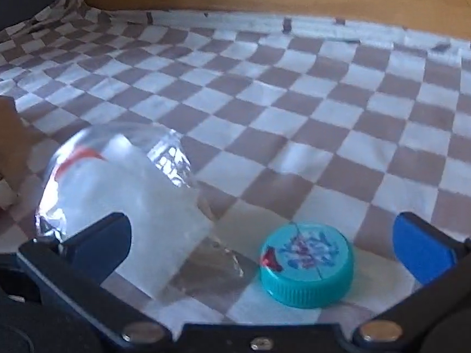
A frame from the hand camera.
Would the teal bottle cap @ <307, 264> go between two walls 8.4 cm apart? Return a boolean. true
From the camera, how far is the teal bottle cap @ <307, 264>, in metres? 0.187
